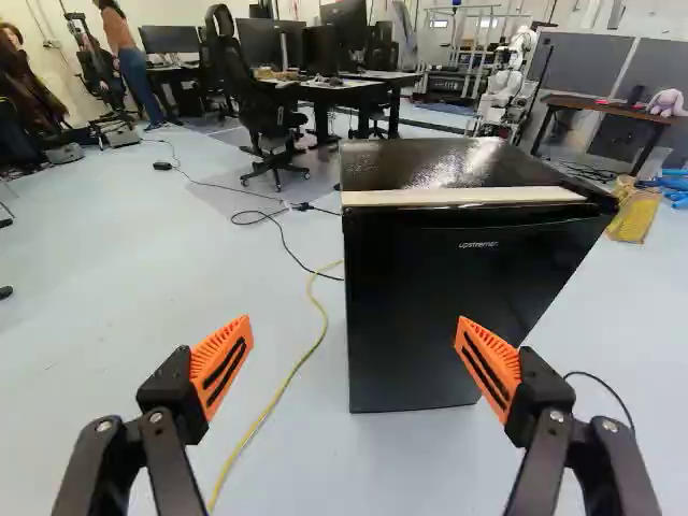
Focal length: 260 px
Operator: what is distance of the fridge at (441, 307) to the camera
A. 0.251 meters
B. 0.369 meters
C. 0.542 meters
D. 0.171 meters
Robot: C
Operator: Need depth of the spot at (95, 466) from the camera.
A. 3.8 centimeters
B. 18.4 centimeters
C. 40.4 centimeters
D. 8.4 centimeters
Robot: D
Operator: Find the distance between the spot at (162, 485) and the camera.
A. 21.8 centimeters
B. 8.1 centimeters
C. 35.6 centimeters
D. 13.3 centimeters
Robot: B
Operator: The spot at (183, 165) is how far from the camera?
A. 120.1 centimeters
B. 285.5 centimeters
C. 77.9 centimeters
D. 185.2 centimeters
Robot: B
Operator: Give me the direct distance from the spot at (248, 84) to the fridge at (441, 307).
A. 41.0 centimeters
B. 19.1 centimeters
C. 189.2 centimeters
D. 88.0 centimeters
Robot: C
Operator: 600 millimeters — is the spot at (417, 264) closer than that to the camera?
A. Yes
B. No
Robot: A
